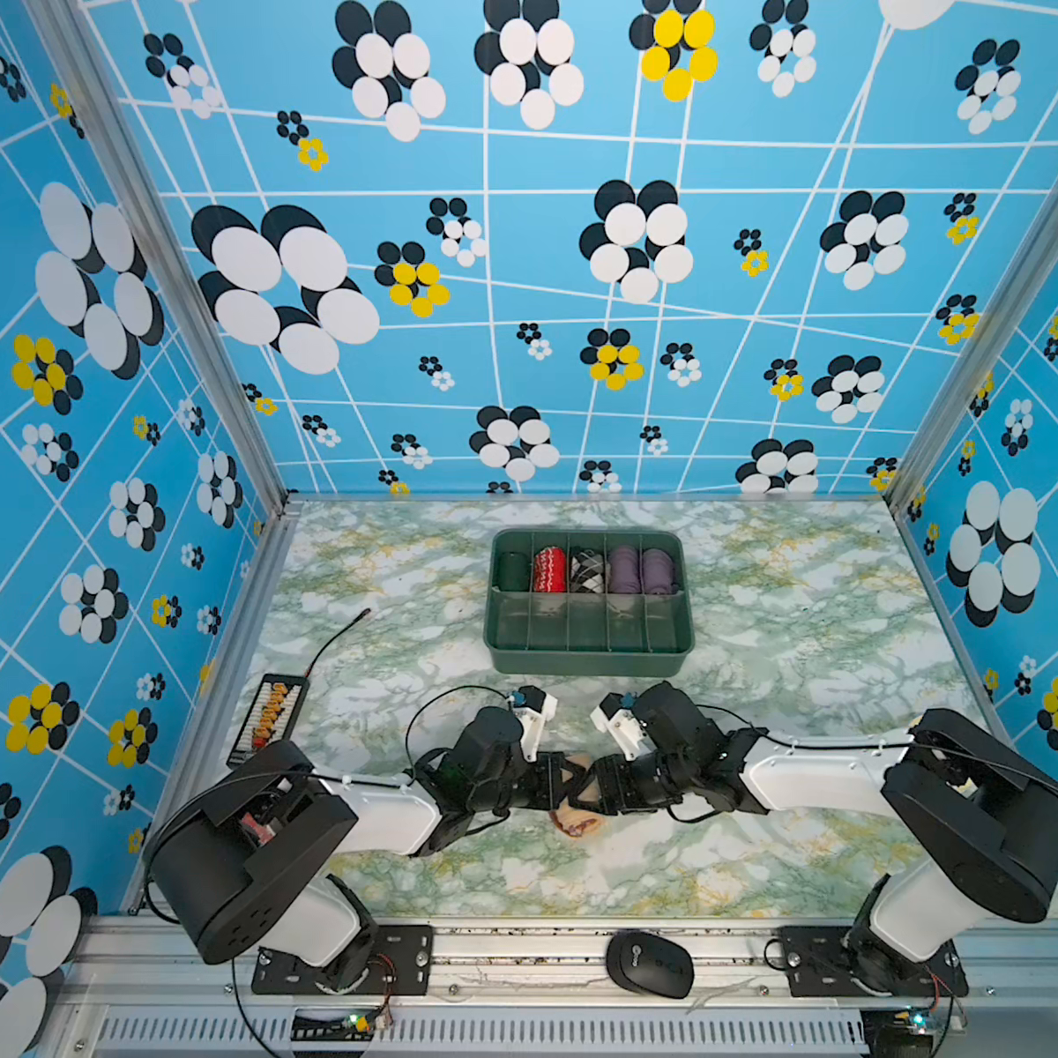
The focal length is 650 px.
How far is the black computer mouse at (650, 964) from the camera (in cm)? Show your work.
Endpoints: (606, 964), (693, 964)
True size: about 10.0 cm
Apparent size = 693 - 606 = 87 px
Depth = focal length * true size / apparent size = 650 * 10.0 / 87 = 74.7 cm
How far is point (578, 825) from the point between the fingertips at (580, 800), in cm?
3.5
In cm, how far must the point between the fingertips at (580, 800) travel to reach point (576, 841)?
5.0
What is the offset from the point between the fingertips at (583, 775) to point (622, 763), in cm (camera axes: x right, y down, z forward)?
4.3, -4.1, -7.7
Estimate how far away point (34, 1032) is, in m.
0.71
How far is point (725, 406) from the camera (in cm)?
112.2
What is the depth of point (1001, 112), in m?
0.78
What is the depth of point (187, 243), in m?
0.90
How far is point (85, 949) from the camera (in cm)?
77.7
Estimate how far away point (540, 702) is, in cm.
83.1
